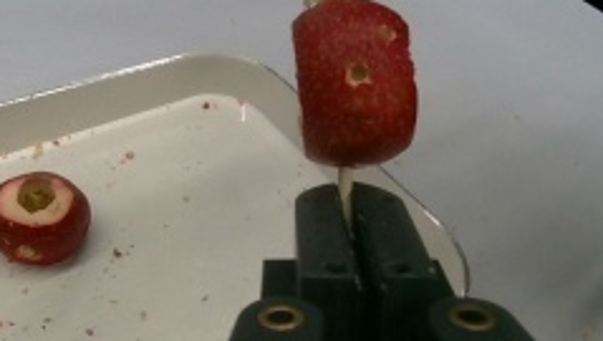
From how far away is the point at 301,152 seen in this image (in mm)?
233

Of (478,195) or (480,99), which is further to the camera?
(480,99)

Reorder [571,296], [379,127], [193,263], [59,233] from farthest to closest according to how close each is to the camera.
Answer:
[571,296], [193,263], [59,233], [379,127]

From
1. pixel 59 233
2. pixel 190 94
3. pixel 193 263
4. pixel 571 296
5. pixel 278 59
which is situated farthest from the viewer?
pixel 278 59

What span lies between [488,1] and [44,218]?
34.6 cm

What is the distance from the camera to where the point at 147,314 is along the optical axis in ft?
0.535

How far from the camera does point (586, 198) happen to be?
0.264m

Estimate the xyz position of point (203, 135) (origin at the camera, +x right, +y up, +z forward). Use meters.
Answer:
(-0.041, 0.014, 0.226)

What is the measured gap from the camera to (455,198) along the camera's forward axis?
0.241 metres

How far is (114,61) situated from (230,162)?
8.0 centimetres

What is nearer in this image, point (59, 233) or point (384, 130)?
point (384, 130)

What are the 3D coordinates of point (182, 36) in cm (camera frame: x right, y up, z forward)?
(-6.0, 6.7, 27.8)

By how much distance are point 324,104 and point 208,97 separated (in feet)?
0.556

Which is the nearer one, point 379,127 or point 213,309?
point 379,127

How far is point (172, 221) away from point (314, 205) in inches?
4.41

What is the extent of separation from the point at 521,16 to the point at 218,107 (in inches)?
10.14

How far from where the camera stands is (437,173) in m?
0.250

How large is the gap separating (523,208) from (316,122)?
0.192m

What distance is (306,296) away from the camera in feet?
0.240

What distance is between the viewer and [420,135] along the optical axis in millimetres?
267

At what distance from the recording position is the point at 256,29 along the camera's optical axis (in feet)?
0.981

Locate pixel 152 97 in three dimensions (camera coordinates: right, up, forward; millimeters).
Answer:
(-62, 30, 228)

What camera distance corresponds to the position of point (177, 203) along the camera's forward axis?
197mm
